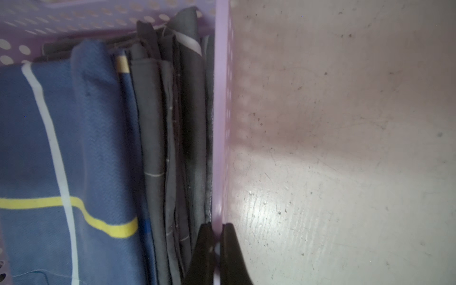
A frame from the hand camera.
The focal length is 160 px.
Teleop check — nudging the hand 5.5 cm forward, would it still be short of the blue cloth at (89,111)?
no
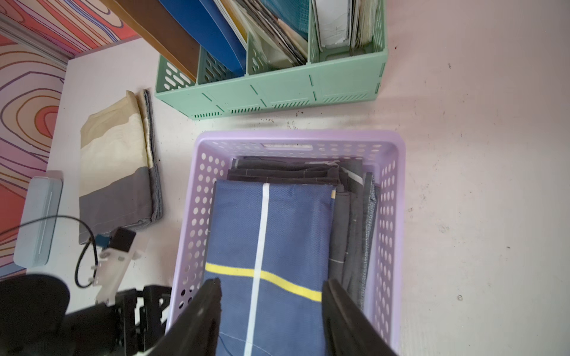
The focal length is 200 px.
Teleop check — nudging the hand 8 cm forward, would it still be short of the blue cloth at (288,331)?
no
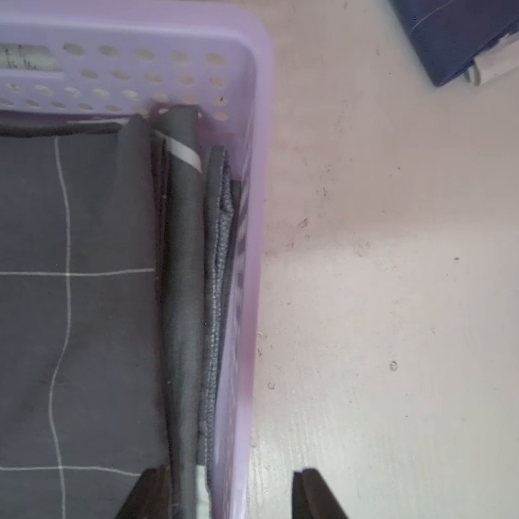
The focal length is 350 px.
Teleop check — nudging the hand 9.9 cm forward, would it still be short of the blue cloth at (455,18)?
yes
